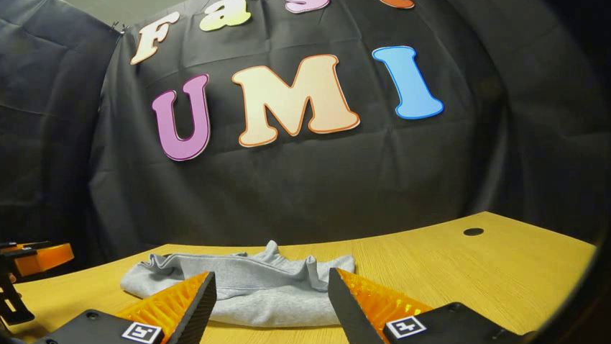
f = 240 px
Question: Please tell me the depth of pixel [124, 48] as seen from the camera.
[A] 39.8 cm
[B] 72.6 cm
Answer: B

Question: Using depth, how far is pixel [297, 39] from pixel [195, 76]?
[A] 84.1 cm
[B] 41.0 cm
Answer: B

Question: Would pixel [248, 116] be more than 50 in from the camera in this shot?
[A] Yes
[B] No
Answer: B

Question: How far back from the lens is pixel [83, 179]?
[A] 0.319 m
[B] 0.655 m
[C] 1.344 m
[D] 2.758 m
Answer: B

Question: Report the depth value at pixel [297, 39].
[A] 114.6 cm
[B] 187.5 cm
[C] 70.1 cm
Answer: C

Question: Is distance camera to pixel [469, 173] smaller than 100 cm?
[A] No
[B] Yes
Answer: B

